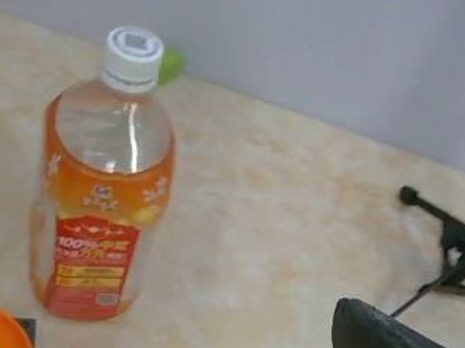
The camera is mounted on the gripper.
Quick one: depth of the orange bottle (centimeters)? Answer "None" if you can't see it. 34.2
Quick one: depth of the cap (centimeters)? Answer "None" if you can't see it. 30.9
